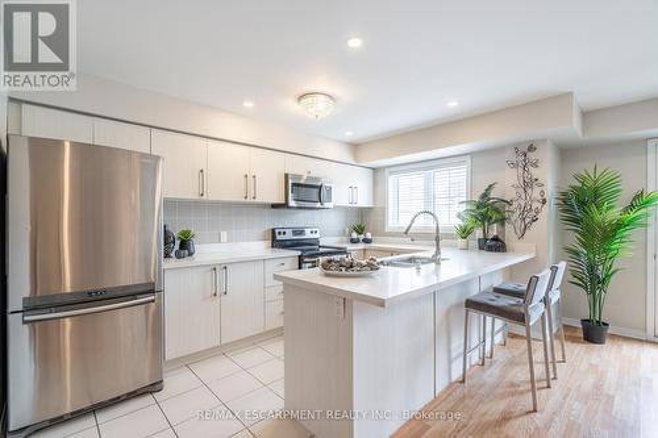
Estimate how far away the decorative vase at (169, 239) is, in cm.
284.2
